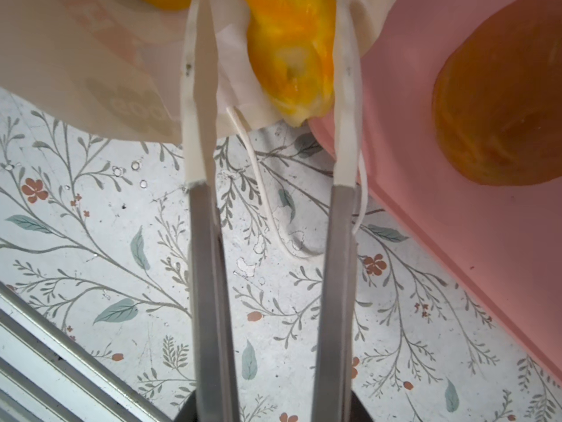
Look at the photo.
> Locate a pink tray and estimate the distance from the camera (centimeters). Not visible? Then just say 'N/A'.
column 497, row 254, 20 cm
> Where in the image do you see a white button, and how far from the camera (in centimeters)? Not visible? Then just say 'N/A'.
N/A
